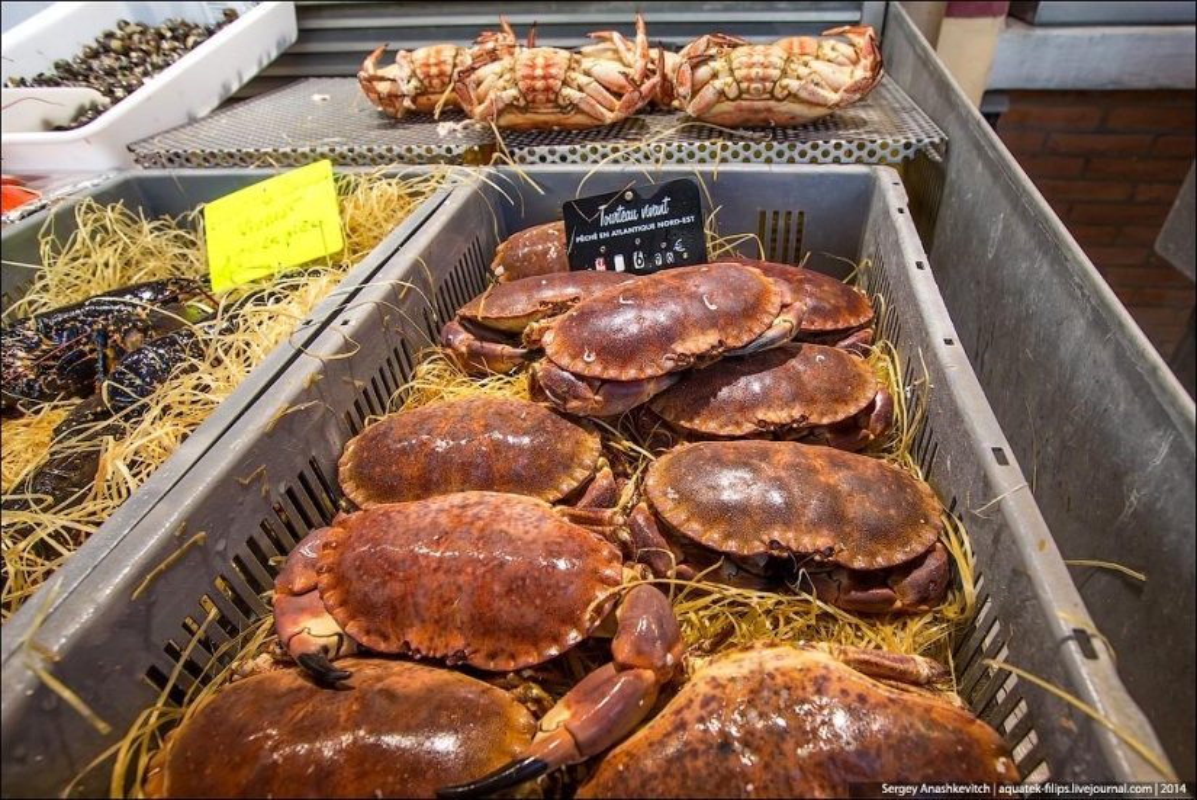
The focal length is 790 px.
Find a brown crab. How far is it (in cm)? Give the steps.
Pixel: (797, 521)
Edges: (646, 495), (945, 550)
Span in pixels = √((945 - 646)² + (550 - 495)²) = 304 px
True span ≈ 17.9 cm
Distance = focal length · true span / span in pixels = 790 · 17.9 / 304 = 46.5 cm
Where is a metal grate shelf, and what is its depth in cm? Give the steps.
Pixel: (467, 143)
Edges: (137, 143), (943, 137)
Span in pixels = √((943 - 137)² + (143 - 137)²) = 806 px
True span ≈ 76.9 cm
Distance = focal length · true span / span in pixels = 790 · 76.9 / 806 = 75.4 cm
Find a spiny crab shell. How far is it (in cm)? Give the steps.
Pixel: (459, 580)
Edges: (282, 574), (618, 585)
Span in pixels = √((618 - 282)² + (585 - 574)²) = 336 px
True span ≈ 18.4 cm
Distance = focal length · true span / span in pixels = 790 · 18.4 / 336 = 43.3 cm
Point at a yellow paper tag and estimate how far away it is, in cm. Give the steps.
Pixel: (272, 225)
Edges: (208, 260), (335, 192)
Span in pixels = √((335 - 208)² + (260 - 192)²) = 144 px
True span ≈ 12.4 cm
Distance = focal length · true span / span in pixels = 790 · 12.4 / 144 = 68.0 cm
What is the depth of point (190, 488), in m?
0.424
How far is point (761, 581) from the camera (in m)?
0.476
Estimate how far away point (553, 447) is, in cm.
51.0
